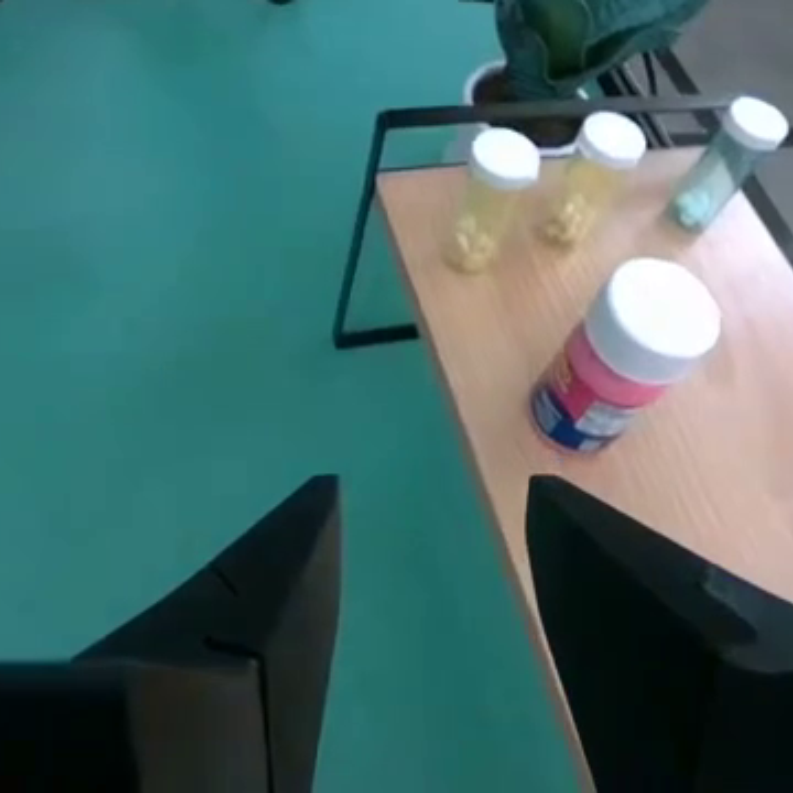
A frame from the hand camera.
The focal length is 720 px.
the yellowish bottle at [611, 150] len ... 6 cm
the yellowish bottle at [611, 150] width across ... 2 cm
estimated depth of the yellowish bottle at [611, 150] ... 28 cm
